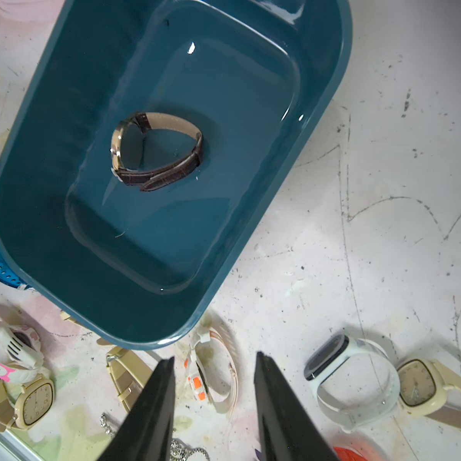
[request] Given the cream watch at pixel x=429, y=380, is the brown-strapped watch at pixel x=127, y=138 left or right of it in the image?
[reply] Left.
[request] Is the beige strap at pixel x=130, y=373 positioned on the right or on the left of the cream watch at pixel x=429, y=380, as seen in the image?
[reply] Left.
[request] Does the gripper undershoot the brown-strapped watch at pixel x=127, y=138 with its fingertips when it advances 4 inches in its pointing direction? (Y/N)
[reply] Y.
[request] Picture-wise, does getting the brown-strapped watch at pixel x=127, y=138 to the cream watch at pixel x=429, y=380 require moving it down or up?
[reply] Down.
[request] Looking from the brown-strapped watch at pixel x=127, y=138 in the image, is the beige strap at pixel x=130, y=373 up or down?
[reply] Down.
